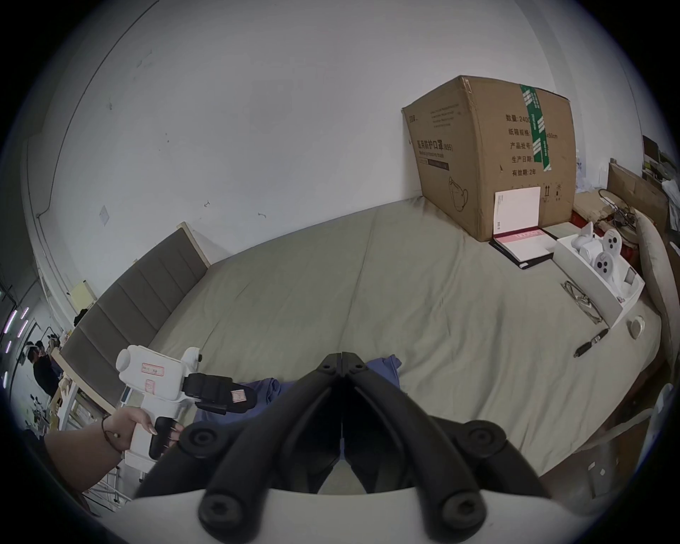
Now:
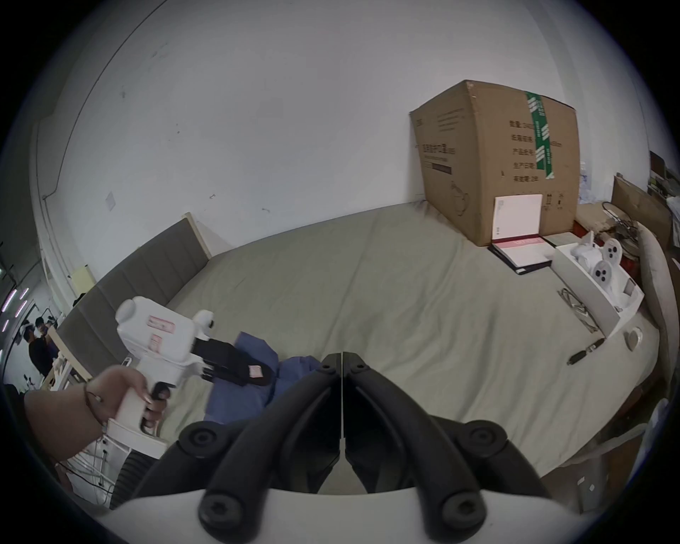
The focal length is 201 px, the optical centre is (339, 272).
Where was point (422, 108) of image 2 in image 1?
[415, 104]
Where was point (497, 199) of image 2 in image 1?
[497, 194]
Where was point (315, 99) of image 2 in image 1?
[306, 100]
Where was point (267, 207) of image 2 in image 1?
[264, 212]
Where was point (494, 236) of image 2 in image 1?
[495, 231]
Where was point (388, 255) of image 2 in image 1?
[391, 256]
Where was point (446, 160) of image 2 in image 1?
[443, 156]
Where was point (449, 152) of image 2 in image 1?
[446, 147]
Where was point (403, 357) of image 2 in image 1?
[415, 360]
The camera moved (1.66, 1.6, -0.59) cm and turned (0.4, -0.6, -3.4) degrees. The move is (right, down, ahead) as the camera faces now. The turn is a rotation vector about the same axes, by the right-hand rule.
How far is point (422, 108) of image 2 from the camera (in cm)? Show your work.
Match in image 1: (415, 104)
Lens distortion: too large to triangulate
Estimated depth ≈ 63.1 cm
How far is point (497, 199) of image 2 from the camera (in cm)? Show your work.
Match in image 1: (497, 194)
Lens distortion: too large to triangulate
Estimated depth ≈ 44.1 cm
